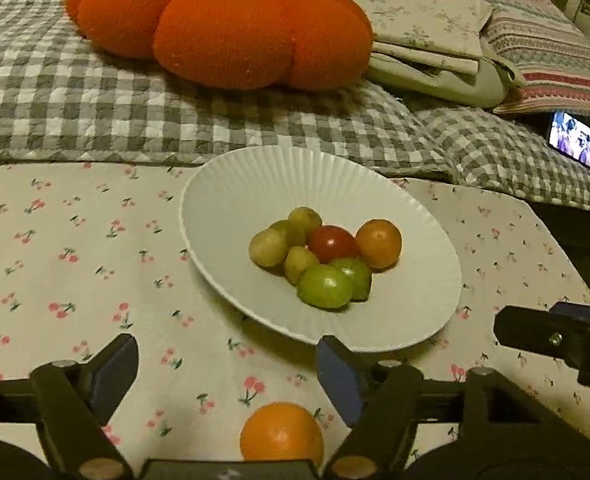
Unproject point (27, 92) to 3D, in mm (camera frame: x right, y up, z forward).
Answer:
(-239, 137, 319)

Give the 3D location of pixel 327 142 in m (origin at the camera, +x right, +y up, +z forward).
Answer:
(0.035, 0.098, 0.428)

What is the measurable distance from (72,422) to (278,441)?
138mm

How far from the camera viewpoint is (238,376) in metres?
0.24

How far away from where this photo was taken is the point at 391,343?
9.48 inches

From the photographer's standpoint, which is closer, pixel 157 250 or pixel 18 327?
pixel 18 327

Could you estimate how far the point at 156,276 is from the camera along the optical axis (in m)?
0.28

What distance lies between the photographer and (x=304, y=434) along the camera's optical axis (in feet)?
0.63

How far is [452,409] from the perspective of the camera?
8.8cm

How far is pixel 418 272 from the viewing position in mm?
321

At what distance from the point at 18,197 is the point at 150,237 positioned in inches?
4.79

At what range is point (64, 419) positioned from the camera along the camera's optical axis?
66mm

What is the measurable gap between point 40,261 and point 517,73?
2.193 ft

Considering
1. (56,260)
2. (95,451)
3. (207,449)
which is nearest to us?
(95,451)

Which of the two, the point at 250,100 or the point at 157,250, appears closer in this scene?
the point at 157,250

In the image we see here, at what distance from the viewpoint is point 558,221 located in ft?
2.00

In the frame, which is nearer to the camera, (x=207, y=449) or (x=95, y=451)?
(x=95, y=451)

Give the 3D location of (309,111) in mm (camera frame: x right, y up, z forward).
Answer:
(18, 134, 439)

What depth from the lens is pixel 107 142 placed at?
1.123 ft

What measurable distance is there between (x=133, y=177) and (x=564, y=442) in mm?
358

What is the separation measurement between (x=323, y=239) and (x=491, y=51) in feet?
1.80

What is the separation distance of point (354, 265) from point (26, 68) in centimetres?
34.8

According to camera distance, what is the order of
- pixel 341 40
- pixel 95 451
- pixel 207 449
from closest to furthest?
pixel 95 451, pixel 207 449, pixel 341 40
